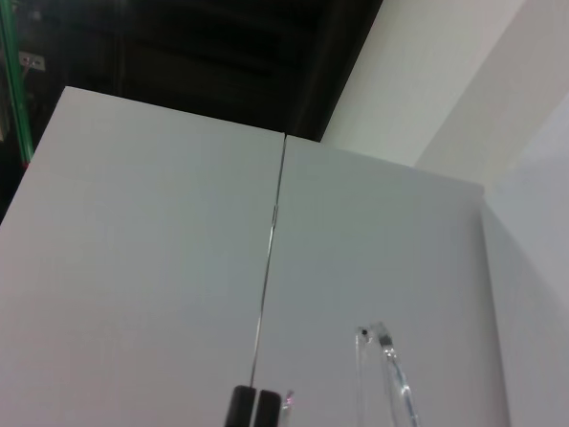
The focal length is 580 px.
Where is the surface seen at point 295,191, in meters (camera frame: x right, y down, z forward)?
(0.020, -0.039, 0.995)

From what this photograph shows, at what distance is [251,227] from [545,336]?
0.459 m

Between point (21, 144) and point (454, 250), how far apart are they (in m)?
4.051

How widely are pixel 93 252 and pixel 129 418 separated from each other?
244 millimetres

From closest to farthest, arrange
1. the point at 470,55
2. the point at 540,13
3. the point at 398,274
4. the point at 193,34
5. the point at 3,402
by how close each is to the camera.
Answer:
the point at 3,402 < the point at 398,274 < the point at 540,13 < the point at 470,55 < the point at 193,34

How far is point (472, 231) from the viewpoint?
104.4cm

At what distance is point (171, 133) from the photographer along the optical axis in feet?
3.241

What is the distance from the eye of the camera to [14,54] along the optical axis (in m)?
3.640

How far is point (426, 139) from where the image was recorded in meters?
1.787

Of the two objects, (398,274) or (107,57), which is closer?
(398,274)

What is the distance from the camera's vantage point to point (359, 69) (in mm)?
2899

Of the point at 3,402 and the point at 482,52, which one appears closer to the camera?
the point at 3,402

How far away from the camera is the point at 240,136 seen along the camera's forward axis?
3.347 feet

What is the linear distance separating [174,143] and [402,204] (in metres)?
0.413

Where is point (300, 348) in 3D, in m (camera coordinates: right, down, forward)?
(0.024, 0.198, 0.855)

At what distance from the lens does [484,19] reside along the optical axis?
1529 mm

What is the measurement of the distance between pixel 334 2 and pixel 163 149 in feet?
7.175

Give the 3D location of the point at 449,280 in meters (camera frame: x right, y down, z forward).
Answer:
(0.279, 0.114, 0.981)

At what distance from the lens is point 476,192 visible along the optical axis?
109.0 cm

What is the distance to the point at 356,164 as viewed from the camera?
3.463 feet

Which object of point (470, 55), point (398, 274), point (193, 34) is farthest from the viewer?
point (193, 34)

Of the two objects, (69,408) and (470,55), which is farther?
(470,55)

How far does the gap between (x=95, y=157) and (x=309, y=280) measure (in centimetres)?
39.4
